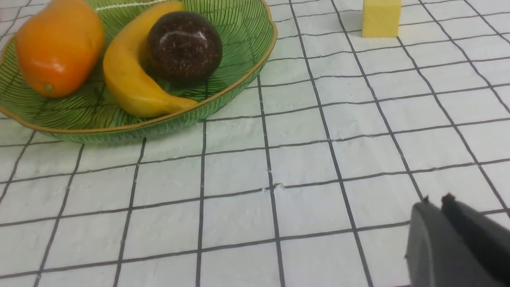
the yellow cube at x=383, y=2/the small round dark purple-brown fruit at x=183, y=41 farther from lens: the yellow cube
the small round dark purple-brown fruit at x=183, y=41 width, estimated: 2.4 in
